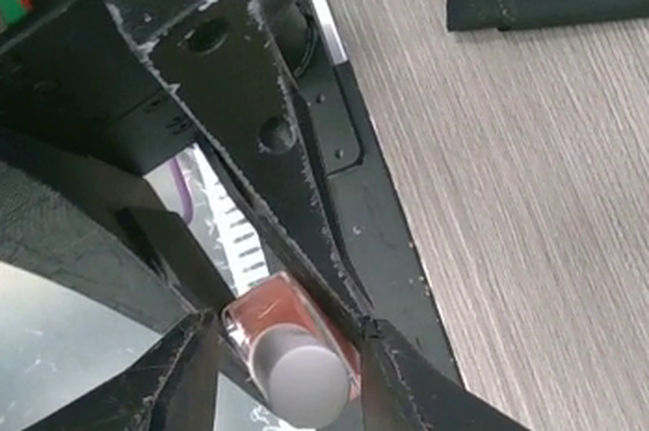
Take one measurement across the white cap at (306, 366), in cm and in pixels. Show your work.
Real size ≈ 1.5 cm
Edge pixels: (270, 404), (327, 346)
Size in pixels = √((327 − 270)² + (404 − 346)²) = 81 px
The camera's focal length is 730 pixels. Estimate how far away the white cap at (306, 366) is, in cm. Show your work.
Distance = focal length × real size / size in pixels = 730 × 1.5 / 81 = 13.5 cm
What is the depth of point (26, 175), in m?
0.121
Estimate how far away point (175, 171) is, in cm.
52.9
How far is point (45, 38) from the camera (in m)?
0.117
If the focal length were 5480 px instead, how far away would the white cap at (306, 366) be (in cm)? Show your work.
Distance = focal length × real size / size in pixels = 5480 × 1.5 / 81 = 101.5 cm
